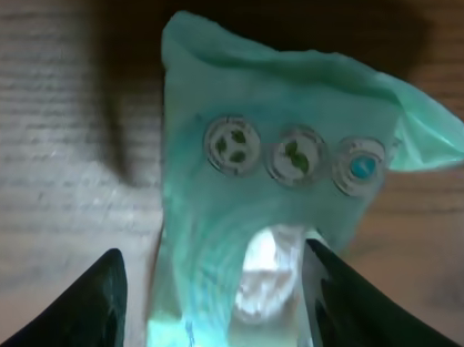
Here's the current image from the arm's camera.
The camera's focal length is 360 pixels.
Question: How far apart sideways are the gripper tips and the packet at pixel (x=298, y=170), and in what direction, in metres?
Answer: right 0.022 metres

